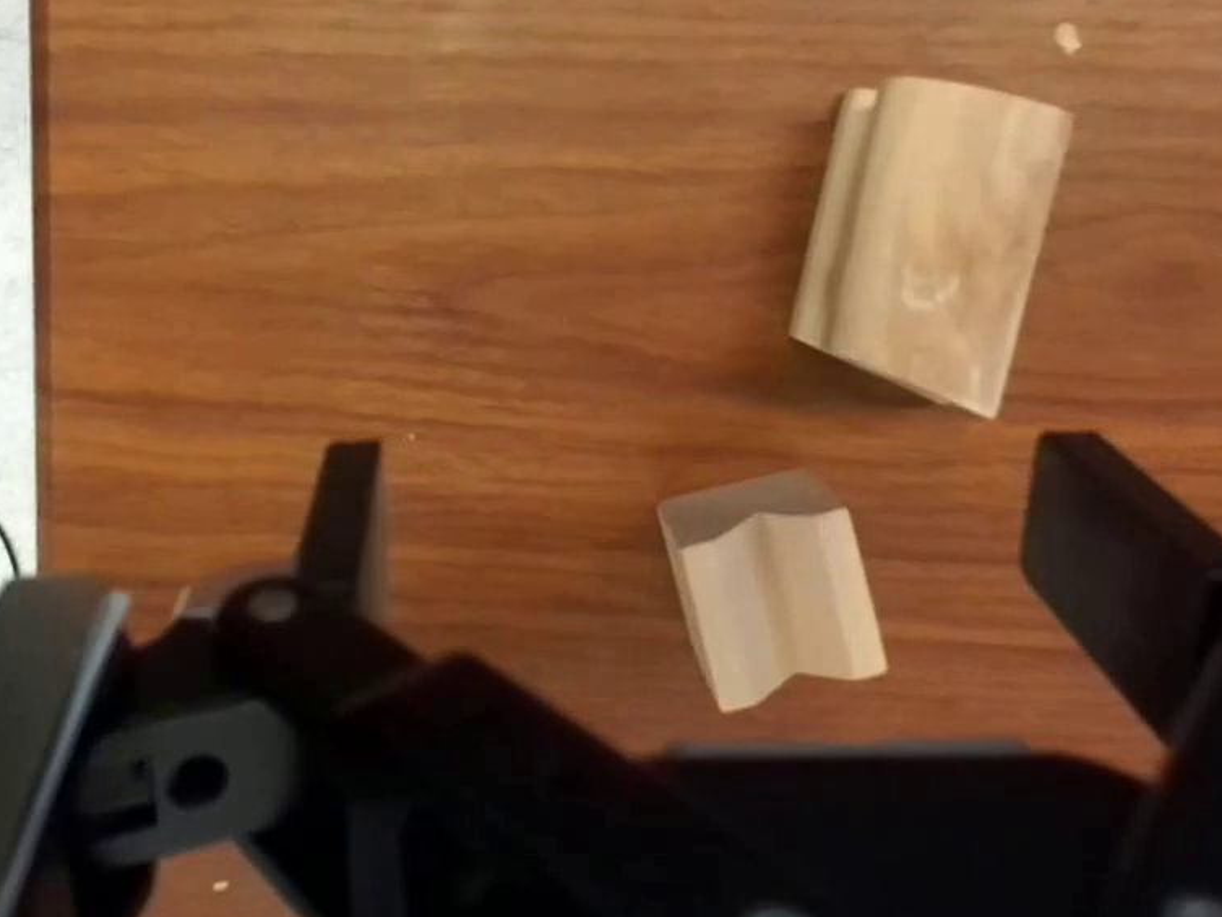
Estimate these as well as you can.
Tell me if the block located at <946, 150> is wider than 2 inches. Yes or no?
no
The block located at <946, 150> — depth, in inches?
around 7.4 inches
